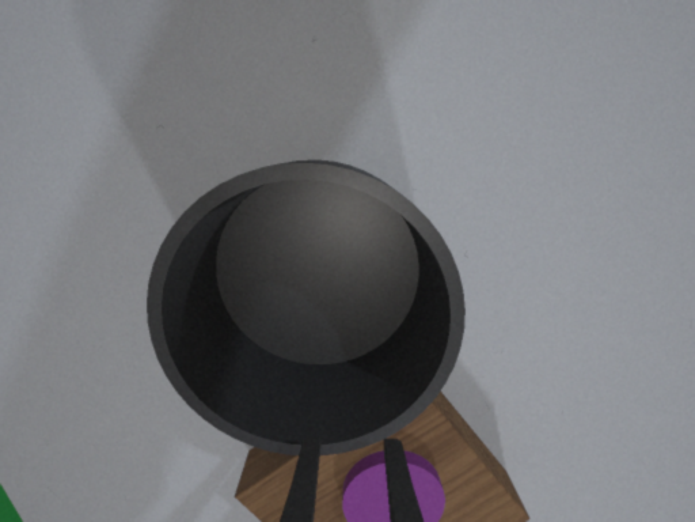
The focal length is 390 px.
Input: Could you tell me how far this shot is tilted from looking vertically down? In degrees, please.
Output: about 16 deg
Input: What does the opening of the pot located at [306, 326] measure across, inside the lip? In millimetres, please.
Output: about 91 mm
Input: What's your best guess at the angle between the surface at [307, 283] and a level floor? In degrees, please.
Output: about 0 deg
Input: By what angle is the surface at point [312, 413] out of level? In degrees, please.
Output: about 90 deg
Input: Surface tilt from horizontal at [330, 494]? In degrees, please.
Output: about 0 deg
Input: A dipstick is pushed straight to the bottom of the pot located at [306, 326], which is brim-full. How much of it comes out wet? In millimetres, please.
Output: about 51 mm
